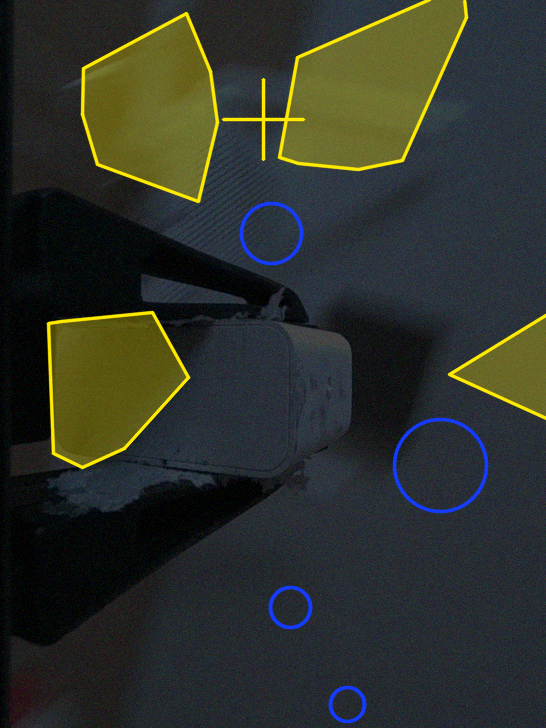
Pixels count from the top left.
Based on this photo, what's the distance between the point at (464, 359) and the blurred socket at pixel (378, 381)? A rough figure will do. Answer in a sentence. The straight-line distance between the point at (464, 359) and the blurred socket at pixel (378, 381) is 6 centimetres.
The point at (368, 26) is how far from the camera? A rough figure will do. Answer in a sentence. Relative to the camera, the point at (368, 26) sits at a depth of 36 centimetres.
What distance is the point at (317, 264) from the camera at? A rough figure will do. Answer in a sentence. The picture puts the point at (317, 264) at a depth of 39 centimetres.
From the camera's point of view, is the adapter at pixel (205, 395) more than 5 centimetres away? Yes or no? Yes.
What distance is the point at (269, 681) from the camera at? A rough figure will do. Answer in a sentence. The distance from the camera to the point at (269, 681) is 38 centimetres.
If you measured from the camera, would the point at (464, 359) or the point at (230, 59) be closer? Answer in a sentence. Of the point at (464, 359) and the point at (230, 59), the shallower in depth is the point at (464, 359).
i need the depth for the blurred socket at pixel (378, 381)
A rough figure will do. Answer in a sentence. The depth of the blurred socket at pixel (378, 381) is 34 centimetres.
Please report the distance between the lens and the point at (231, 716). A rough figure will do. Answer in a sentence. The estimated depth of the point at (231, 716) from the camera is 40 centimetres.
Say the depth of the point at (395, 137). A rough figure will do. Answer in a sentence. The distance between the lens and the point at (395, 137) is 35 centimetres.
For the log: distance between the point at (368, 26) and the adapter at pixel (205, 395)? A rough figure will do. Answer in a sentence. Measured in 3D, the distance from the point at (368, 26) to the adapter at pixel (205, 395) is 38 centimetres.
